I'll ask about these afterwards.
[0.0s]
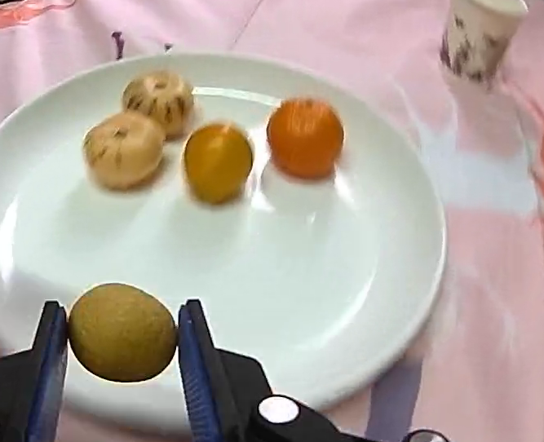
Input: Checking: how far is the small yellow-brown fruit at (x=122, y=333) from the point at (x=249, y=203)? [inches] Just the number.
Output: 6.8
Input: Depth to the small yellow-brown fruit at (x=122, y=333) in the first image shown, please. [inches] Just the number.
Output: 4.5
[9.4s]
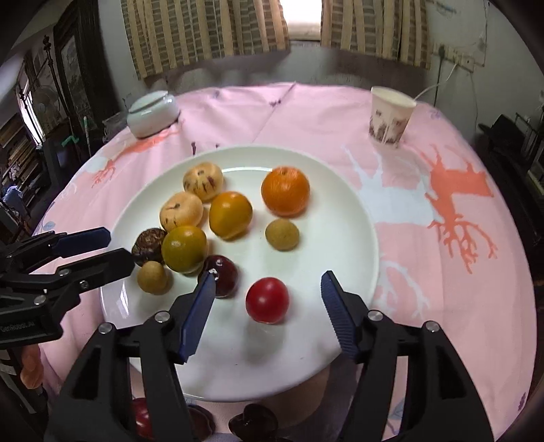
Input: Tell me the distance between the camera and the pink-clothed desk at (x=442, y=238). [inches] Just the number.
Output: 6.3
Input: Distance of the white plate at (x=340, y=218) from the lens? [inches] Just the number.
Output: 7.1
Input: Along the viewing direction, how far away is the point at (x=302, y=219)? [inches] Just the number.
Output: 7.8
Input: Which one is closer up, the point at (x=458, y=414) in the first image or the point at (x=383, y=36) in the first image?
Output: point at (x=458, y=414) in the first image
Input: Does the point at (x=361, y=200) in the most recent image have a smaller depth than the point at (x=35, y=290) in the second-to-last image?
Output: yep
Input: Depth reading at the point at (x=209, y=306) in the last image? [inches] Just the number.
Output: 4.0
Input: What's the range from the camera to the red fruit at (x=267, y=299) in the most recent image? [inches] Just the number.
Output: 4.8
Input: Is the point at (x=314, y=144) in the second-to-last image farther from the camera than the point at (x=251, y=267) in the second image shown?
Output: yep
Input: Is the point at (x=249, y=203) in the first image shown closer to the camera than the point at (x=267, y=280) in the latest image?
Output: nope
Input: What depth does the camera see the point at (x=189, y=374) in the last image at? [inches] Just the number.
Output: 4.3
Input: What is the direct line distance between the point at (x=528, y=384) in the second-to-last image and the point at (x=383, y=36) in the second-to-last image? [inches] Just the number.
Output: 13.3
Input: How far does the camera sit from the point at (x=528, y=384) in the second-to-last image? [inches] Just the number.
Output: 8.8
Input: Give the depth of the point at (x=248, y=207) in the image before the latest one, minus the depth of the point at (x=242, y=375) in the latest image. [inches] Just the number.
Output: 6.6
